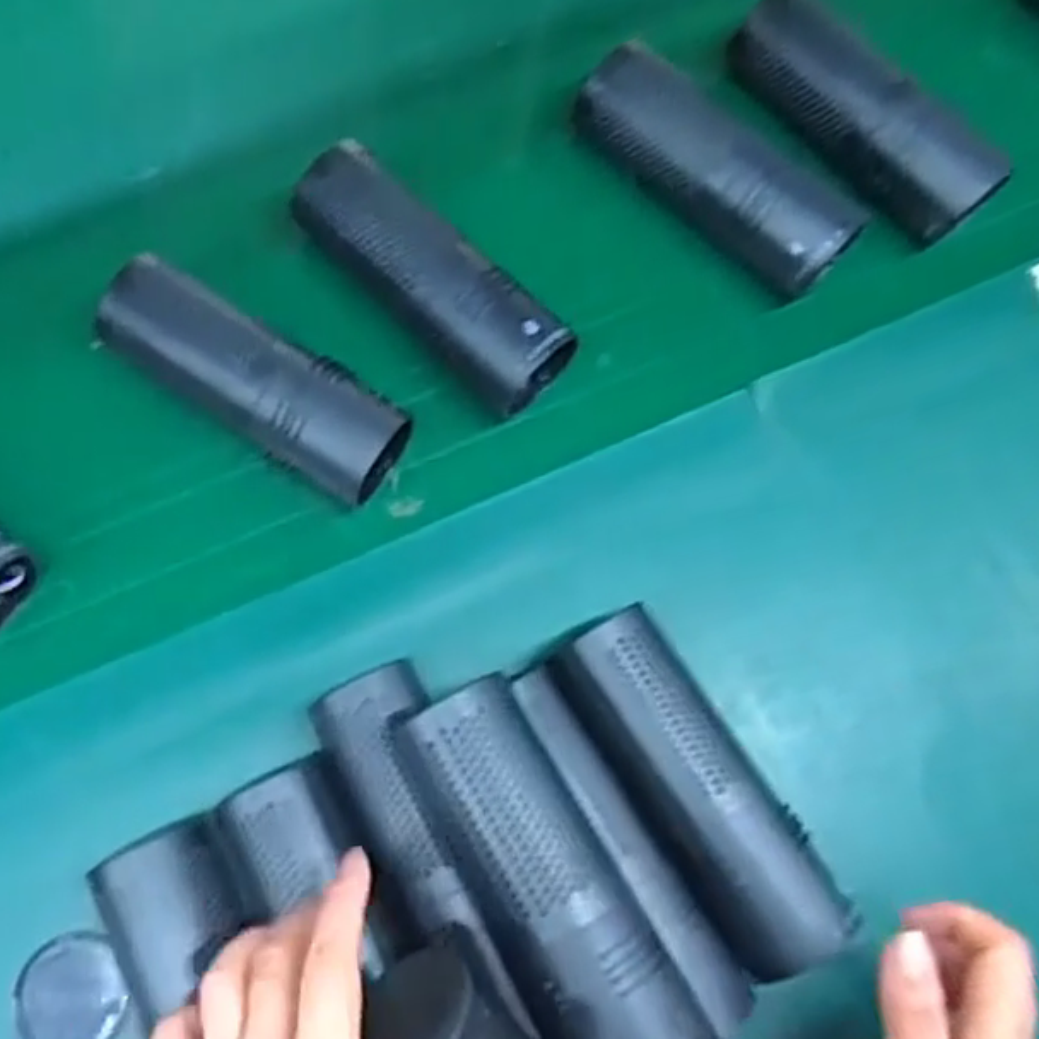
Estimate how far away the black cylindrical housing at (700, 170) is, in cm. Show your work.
Endpoints: (589, 74), (835, 261)
Real size ≈ 16.7 cm
Size in pixels = sqrt((835 - 589)^2 + (261 - 74)^2) = 309 px
Focal length ≈ 1050 px
Depth = focal length * real size / size in pixels = 1050 * 16.7 / 309 = 56.7 cm
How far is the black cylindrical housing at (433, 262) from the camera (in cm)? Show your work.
Endpoints: (312, 161), (547, 385)
Real size ≈ 17.0 cm
Size in pixels = sqrt((547 - 312)^2 + (385 - 161)^2) = 325 px
Depth = focal length * real size / size in pixels = 1050 * 17.0 / 325 = 54.9 cm
